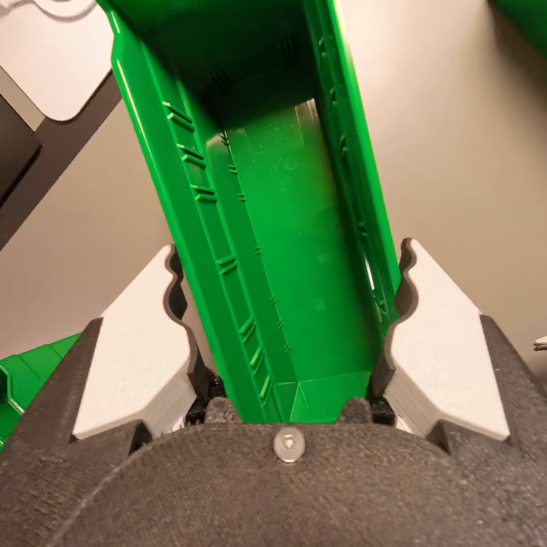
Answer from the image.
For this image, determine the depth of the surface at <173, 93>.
~15 centimetres
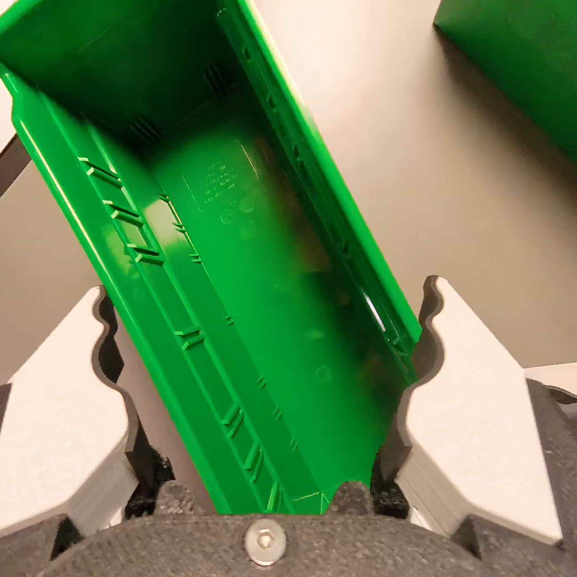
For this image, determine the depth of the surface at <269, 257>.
~24 centimetres
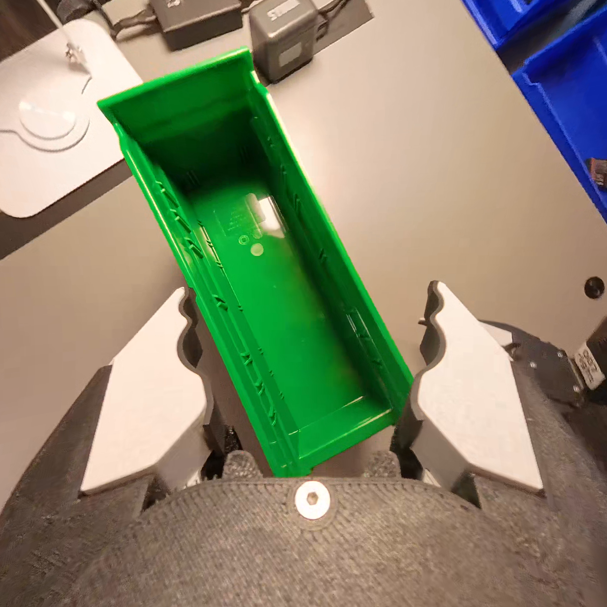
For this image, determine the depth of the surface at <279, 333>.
~25 centimetres
